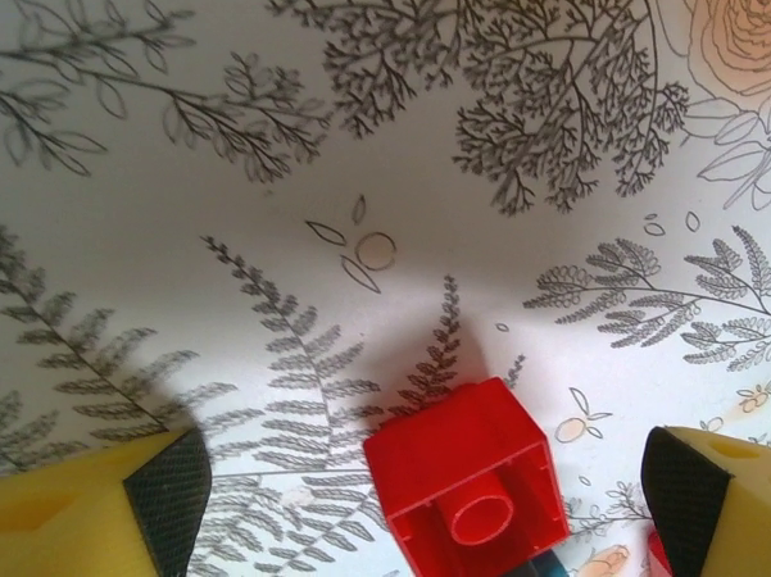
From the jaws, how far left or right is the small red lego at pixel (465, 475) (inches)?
0.3 inches right
